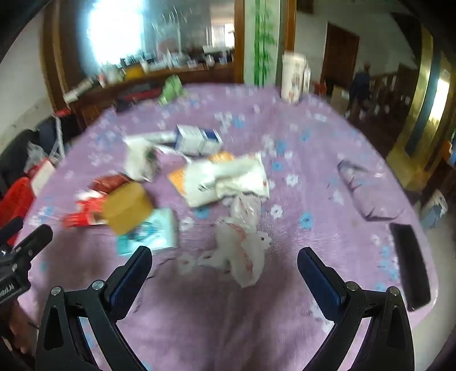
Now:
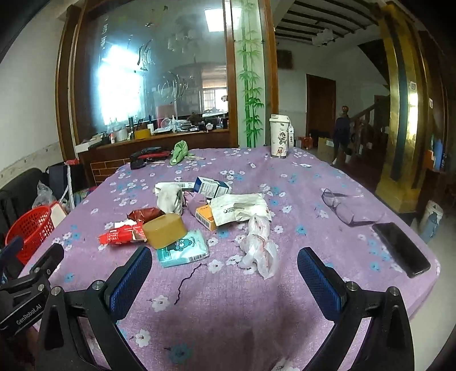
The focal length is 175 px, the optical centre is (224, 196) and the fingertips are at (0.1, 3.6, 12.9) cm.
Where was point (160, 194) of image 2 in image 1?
[128, 154]
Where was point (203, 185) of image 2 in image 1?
[185, 140]
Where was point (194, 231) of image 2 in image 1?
[163, 209]
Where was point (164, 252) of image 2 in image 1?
[122, 242]
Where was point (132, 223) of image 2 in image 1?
[97, 196]
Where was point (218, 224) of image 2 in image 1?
[191, 204]
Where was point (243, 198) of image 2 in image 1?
[230, 167]
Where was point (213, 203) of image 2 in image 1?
[186, 174]
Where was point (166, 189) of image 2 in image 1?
[134, 148]
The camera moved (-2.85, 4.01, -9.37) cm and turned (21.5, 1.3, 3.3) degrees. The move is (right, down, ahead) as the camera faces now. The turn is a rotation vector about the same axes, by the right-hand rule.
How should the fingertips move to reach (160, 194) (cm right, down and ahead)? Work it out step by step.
In image 1: (128, 154)
Lens distortion: too large to triangulate
Depth by eye ≈ 33.1 cm
Right of the camera ≈ -12.7 cm
Down from the camera ≈ -0.5 cm
From the fingertips = (right, down, depth) − fingertips = (-12.7, -0.5, 33.1) − (0.1, 3.6, 12.9) = (-12.8, -4.1, 20.2) cm
Is that point where the fingertips would close? no
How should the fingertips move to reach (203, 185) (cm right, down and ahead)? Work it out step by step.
In image 1: (185, 140)
Lens distortion: too large to triangulate
Depth by eye ≈ 37.1 cm
Right of the camera = (x − centre x) × depth ÷ focal length = (203 − 224) × 37.1 ÷ 175 = -4.5 cm
Down from the camera = (y − centre y) × depth ÷ focal length = (185 − 196) × 37.1 ÷ 175 = -2.3 cm
From the fingertips = (right, down, depth) − fingertips = (-4.5, -2.3, 37.1) − (0.1, 3.6, 12.9) = (-4.6, -5.9, 24.2) cm
Is that point where the fingertips would close? no
